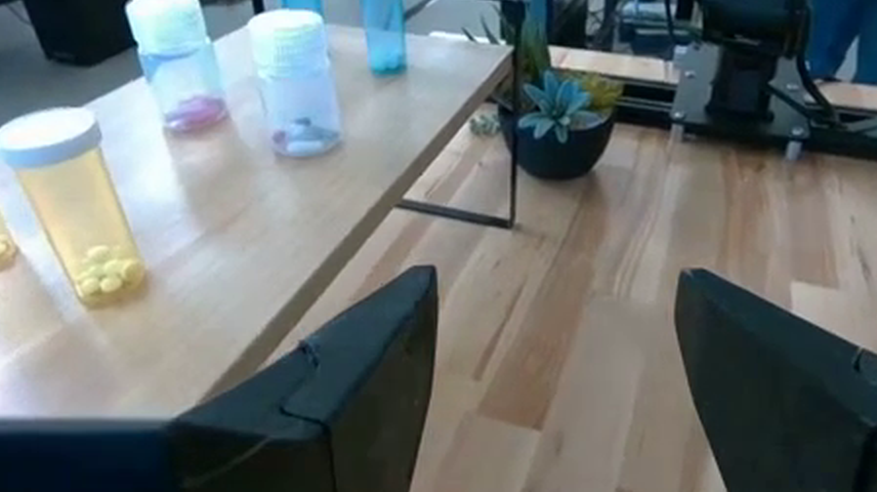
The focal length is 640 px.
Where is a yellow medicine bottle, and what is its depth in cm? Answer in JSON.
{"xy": [49, 137], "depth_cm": 18.6}
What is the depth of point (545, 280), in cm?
45.2
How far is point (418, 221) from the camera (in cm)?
51.0
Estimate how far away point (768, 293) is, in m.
0.44
